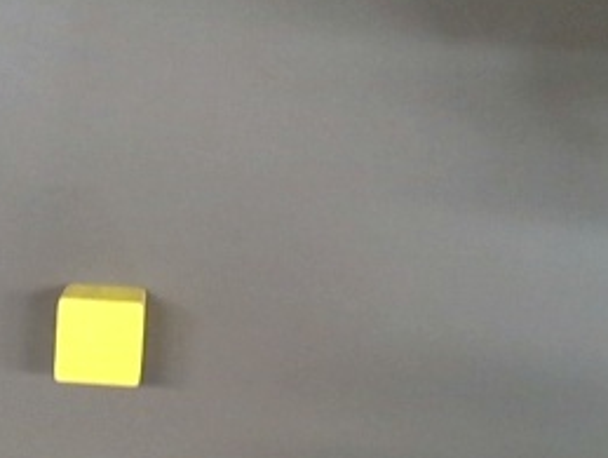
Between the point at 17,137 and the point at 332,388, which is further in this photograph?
the point at 332,388

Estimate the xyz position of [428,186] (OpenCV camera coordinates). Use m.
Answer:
(0.072, -0.026, 0.571)

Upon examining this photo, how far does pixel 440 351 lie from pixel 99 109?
0.841 feet

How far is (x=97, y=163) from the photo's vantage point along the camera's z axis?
1.778 feet

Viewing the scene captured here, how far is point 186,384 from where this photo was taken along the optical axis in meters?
0.565

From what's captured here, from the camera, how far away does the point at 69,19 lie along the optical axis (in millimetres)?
530

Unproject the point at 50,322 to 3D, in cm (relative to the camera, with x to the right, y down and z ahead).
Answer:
(-15.7, 5.9, 54.9)

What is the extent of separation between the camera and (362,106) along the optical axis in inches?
22.04

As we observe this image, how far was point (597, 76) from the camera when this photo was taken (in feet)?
1.891

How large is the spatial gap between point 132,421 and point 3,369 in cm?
8.8

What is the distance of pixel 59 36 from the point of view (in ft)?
1.738

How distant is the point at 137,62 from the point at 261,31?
76mm

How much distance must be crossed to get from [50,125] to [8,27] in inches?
2.53

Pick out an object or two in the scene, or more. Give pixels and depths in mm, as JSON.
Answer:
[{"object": "yellow block", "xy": [102, 334], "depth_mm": 500}]

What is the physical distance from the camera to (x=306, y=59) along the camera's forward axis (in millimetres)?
552

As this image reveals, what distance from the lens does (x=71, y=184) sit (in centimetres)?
54.1

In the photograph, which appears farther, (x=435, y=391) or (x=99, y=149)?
(x=435, y=391)
